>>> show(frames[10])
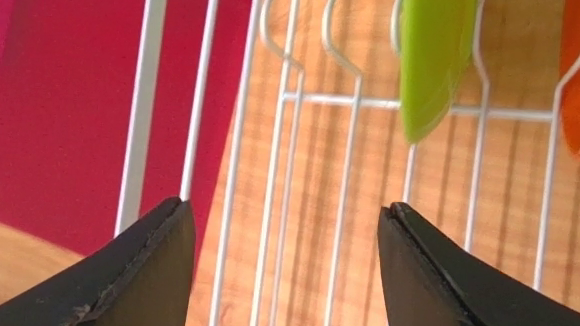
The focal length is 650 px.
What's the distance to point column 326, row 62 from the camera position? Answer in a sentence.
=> The distance from the camera to point column 326, row 62 is 34.5 cm.
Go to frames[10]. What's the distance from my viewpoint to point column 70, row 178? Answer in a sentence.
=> From the lens, point column 70, row 178 is about 42.7 cm away.
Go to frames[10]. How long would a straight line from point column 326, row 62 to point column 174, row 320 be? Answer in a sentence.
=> The distance from point column 326, row 62 to point column 174, row 320 is 23.5 cm.
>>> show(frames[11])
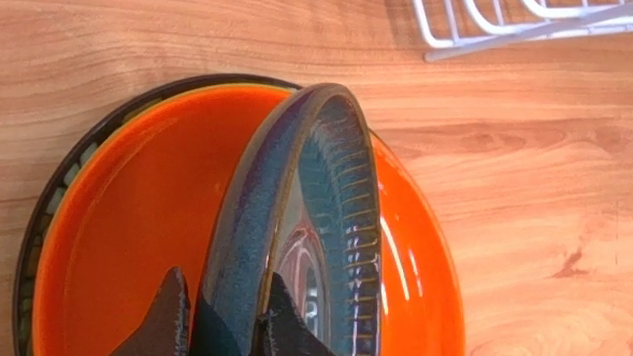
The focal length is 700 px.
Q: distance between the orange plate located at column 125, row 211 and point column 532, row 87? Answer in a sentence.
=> A string stretched from the orange plate located at column 125, row 211 to point column 532, row 87 would measure 22.2 cm.
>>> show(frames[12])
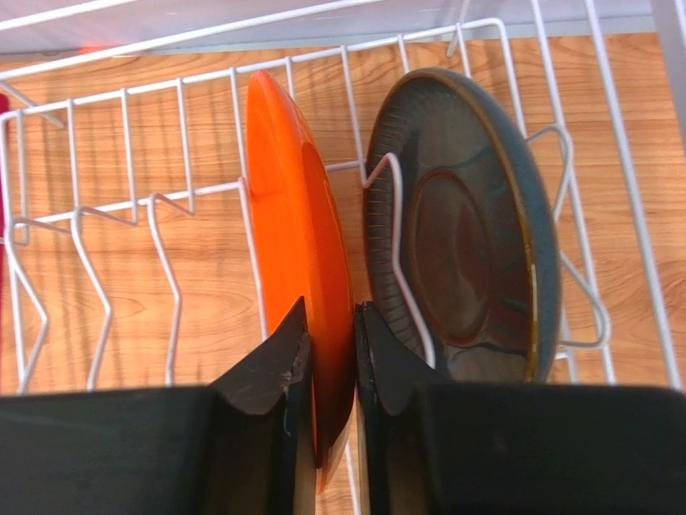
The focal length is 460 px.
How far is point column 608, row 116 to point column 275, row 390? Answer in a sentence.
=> The segment joining point column 608, row 116 and point column 275, row 390 has a length of 24.8 cm.
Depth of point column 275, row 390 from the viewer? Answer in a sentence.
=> Looking through the camera, point column 275, row 390 is about 7.8 cm away.
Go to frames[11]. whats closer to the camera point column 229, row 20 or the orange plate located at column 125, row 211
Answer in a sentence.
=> When point column 229, row 20 and the orange plate located at column 125, row 211 are compared by distance to the camera, the closer is the orange plate located at column 125, row 211.
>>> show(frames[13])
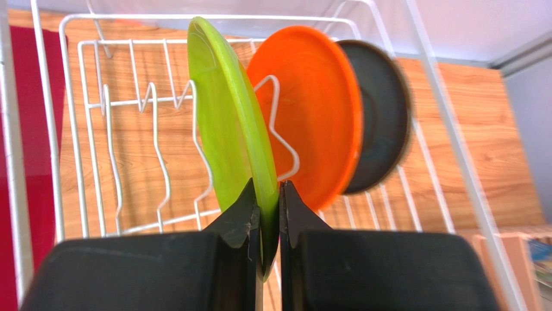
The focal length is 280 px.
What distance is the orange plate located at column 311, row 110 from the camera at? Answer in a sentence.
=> The orange plate located at column 311, row 110 lies at roughly 20.7 cm from the camera.
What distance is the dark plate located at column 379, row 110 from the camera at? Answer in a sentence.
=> The distance between the lens and the dark plate located at column 379, row 110 is 22.5 cm.
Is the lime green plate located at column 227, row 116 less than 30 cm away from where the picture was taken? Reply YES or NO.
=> YES
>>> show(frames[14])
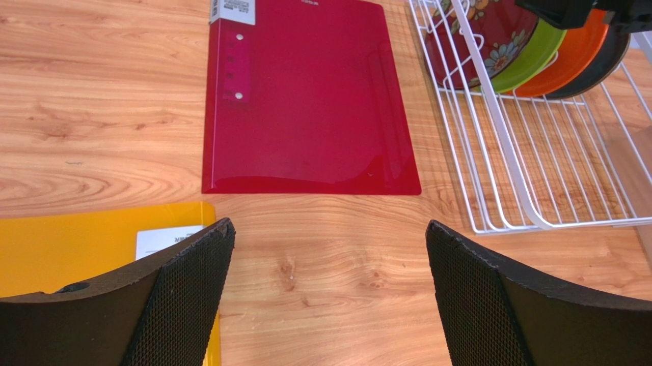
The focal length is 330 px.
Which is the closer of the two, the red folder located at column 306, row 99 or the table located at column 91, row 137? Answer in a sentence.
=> Checking the red folder located at column 306, row 99 against the table located at column 91, row 137, the one with less depth is the table.
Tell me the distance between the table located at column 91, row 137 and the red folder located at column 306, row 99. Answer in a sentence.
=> The actual distance between the table located at column 91, row 137 and the red folder located at column 306, row 99 is close to 22.5 cm.
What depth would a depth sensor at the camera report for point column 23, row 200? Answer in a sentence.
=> Point column 23, row 200 appears at a camera distance of 28.0 cm.
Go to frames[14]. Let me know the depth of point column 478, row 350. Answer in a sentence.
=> The range from the camera to point column 478, row 350 is 9.5 cm.
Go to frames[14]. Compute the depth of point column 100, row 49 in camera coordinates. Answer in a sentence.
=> From the lens, point column 100, row 49 is about 35.3 cm away.
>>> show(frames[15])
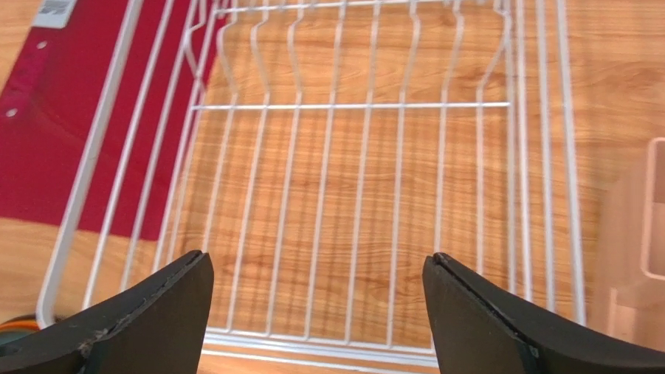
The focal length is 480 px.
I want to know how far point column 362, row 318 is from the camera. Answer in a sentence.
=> From the look of it, point column 362, row 318 is 35.6 cm from the camera.
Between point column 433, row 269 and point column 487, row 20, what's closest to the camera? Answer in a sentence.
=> Of the two, point column 433, row 269 and point column 487, row 20, the one nearest the camera is point column 433, row 269.
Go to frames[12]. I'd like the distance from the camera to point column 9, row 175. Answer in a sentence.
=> The z-distance from the camera to point column 9, row 175 is 26.8 cm.
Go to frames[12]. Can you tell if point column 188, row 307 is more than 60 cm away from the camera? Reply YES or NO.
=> NO
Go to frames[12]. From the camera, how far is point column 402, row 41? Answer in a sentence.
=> Point column 402, row 41 sits 25.3 cm from the camera.
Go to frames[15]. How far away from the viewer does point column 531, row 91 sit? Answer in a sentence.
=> The z-distance from the camera to point column 531, row 91 is 40.3 cm.
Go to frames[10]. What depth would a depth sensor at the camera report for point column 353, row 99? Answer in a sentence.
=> The range from the camera to point column 353, row 99 is 33.5 cm.
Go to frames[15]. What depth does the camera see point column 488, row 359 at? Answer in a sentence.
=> Measured from the camera, point column 488, row 359 is 9.4 cm away.
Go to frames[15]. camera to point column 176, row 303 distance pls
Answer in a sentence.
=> The photo places point column 176, row 303 at a depth of 11.5 cm.
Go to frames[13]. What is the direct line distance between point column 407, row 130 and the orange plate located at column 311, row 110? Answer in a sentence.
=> The straight-line distance between point column 407, row 130 and the orange plate located at column 311, row 110 is 7.5 cm.
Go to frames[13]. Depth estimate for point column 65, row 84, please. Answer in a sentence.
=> Relative to the camera, point column 65, row 84 sits at a depth of 25.3 cm.
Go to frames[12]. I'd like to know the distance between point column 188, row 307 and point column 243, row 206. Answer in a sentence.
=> The distance of point column 188, row 307 from point column 243, row 206 is about 6.5 cm.
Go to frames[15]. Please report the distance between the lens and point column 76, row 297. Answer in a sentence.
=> The camera sees point column 76, row 297 at a depth of 40.7 cm.
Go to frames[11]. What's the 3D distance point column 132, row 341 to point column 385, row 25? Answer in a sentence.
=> As the crow flies, point column 132, row 341 to point column 385, row 25 is 23.2 cm.
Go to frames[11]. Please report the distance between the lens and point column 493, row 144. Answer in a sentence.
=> From the look of it, point column 493, row 144 is 32.7 cm from the camera.
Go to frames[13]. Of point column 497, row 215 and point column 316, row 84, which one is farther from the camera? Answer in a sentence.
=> Of the two, point column 316, row 84 and point column 497, row 215, the farther is point column 497, row 215.
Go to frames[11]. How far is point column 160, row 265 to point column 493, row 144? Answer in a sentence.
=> As the crow flies, point column 160, row 265 to point column 493, row 144 is 17.7 cm.
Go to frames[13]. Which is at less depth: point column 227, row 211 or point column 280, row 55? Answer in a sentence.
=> Between point column 227, row 211 and point column 280, row 55, the lens is nearest to point column 227, row 211.
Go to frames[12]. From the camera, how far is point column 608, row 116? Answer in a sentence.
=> The depth of point column 608, row 116 is 24.7 cm.
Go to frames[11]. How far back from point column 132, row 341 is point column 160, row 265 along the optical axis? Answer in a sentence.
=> The depth of point column 160, row 265 exceeds that of point column 132, row 341 by 11.1 cm.
